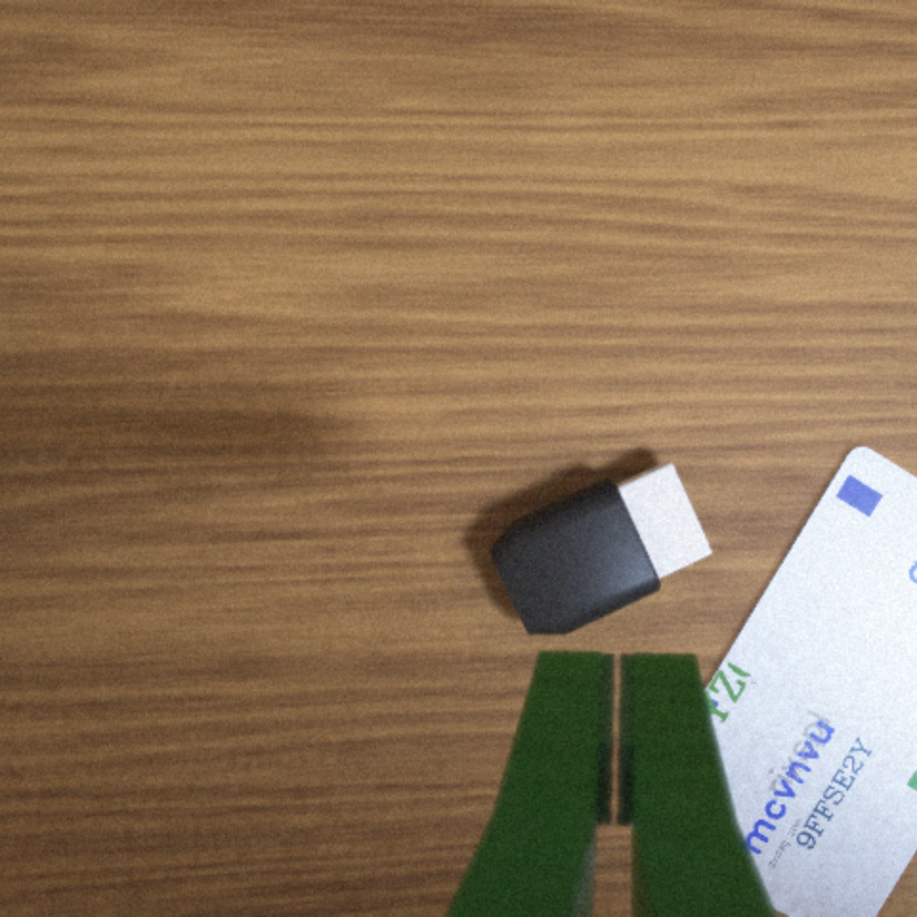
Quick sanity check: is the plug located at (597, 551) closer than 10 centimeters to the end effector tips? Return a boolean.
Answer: True
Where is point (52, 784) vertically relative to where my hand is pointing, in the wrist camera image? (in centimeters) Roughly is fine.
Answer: 5 centimeters down.
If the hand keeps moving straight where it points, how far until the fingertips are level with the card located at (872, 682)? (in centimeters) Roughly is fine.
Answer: ~7 centimeters.
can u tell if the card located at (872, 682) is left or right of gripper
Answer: Right.
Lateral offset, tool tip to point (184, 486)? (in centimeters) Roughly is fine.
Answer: 8 centimeters to the left.
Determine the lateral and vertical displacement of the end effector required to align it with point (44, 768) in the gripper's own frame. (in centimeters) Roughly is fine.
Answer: 10 centimeters to the left, 5 centimeters down.
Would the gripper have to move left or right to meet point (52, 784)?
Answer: Left.
